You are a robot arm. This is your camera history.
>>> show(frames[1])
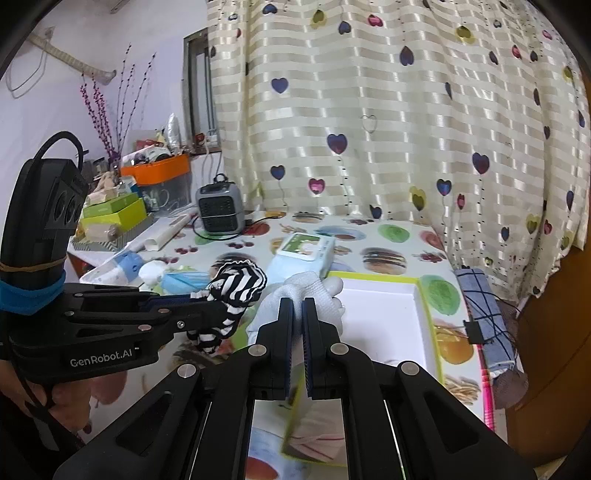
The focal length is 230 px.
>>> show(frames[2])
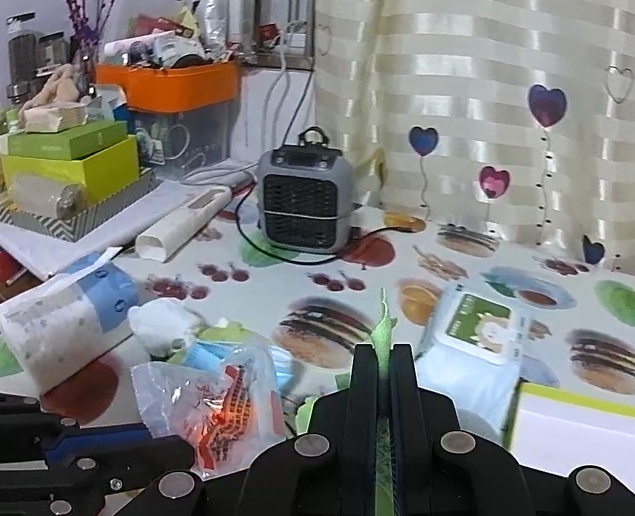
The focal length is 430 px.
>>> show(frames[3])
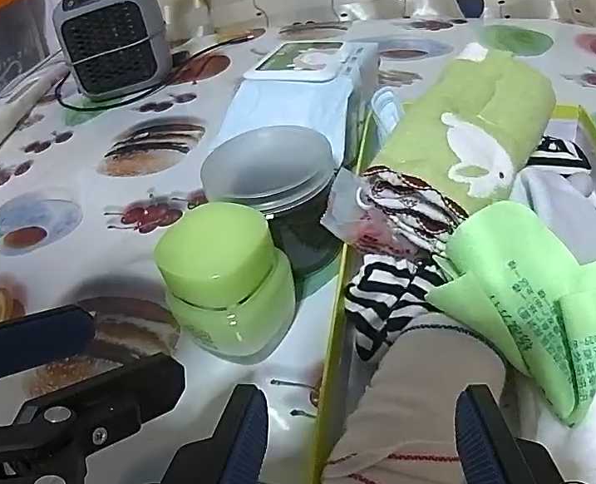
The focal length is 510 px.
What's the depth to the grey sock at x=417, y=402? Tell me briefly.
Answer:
I'd estimate 154 mm.
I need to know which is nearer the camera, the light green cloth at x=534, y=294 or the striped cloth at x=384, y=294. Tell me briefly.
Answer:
That would be the light green cloth.
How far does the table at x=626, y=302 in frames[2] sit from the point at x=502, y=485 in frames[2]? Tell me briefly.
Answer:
They're about 559 mm apart.
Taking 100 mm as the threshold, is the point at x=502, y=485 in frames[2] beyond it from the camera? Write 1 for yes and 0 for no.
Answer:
0
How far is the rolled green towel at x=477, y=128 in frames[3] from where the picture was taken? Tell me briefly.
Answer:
211 mm.
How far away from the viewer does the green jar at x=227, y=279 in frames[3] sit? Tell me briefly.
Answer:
Estimated at 203 mm.
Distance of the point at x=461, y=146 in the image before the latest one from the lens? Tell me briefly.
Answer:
604 mm or so.
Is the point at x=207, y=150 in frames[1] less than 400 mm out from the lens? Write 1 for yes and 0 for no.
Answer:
0
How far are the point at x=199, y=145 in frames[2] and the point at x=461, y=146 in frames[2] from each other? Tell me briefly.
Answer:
About 499 mm, straight-line.
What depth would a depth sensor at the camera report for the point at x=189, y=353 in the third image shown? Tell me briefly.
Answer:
The depth is 251 mm.
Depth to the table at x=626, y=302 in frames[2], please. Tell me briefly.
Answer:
Roughly 471 mm from the viewpoint.
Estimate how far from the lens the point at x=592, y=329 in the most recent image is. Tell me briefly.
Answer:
Looks like 153 mm.
